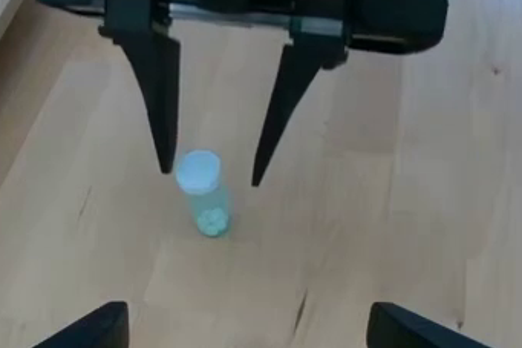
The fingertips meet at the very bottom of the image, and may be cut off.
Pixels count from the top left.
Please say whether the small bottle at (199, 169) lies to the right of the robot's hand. No.
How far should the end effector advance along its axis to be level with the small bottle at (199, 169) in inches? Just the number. 7.3
